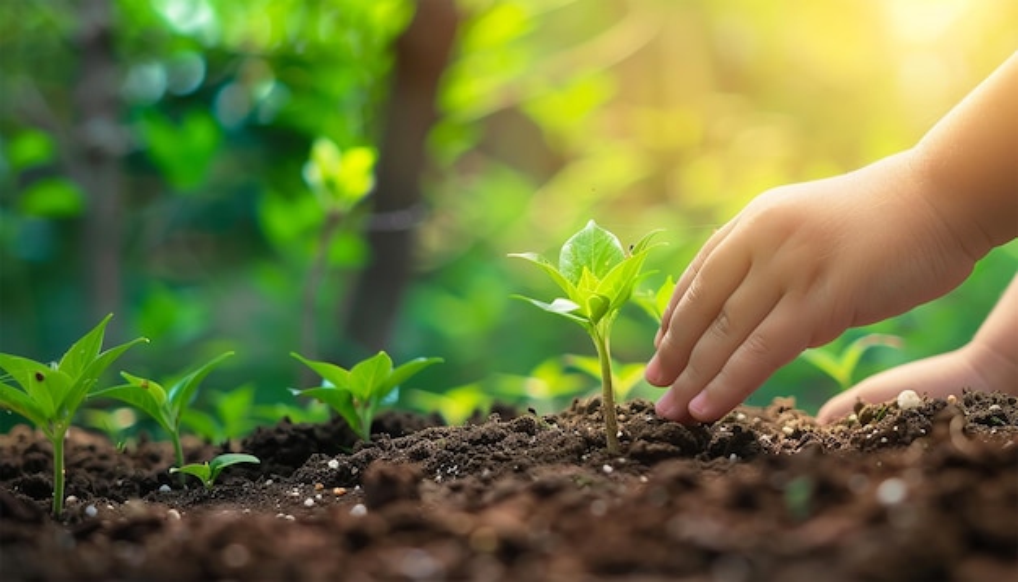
**How far is pixel <706, 428> located from the green leaf at <142, 399>? A rough figure will do.**
About 8 in apart.

**Where along the depth axis is the green leaf at <142, 399>, counting from the camera? A rough figure will do.**
Estimated at 23 in.

**How far apart, point to point, are pixel <609, 293> and pixel <958, 153>? A rough figure will do.**
They're about 6 in apart.

**The small sprout at <594, 296> is how far from the camera? A rough figure will do.**
The small sprout at <594, 296> sits about 21 in away.

**How far back from the lens is pixel <958, 153>? A rough figure will do.**
Close to 22 in.

